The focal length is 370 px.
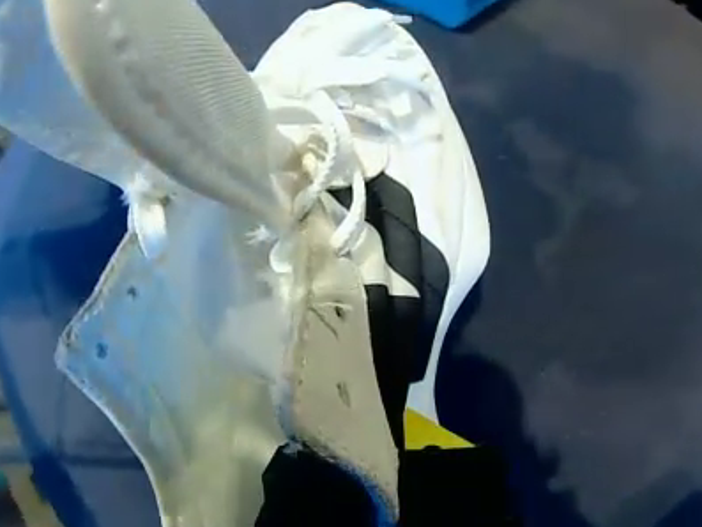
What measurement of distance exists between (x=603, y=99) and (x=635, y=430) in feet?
0.867

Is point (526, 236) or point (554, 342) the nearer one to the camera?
point (554, 342)

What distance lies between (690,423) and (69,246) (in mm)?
578

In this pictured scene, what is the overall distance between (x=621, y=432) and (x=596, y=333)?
7.0 cm

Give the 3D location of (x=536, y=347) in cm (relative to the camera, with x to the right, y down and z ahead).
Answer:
(11.3, 5.2, 20.4)

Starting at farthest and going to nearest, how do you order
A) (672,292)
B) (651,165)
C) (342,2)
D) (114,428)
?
1. (342,2)
2. (114,428)
3. (651,165)
4. (672,292)

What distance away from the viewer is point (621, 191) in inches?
8.58

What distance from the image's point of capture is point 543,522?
168 mm

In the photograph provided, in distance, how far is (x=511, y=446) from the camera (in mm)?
190

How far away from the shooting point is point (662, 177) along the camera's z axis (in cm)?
21.3

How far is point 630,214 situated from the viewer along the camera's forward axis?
212 mm

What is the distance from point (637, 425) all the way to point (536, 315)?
10.7 cm

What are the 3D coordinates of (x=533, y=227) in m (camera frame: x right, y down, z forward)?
(0.120, -0.025, 0.226)

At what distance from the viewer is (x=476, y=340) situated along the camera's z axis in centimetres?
21.4

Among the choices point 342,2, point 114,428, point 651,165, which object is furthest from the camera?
point 342,2

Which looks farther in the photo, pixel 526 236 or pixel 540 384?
pixel 526 236

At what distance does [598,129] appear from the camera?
0.772 ft

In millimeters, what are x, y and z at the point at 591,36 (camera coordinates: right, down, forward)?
(234, -234, 264)

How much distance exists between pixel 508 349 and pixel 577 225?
0.099 meters

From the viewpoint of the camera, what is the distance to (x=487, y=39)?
282mm

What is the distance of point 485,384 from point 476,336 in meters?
0.030

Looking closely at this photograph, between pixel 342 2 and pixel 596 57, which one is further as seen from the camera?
pixel 342 2

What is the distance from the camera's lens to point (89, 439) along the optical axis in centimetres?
25.0
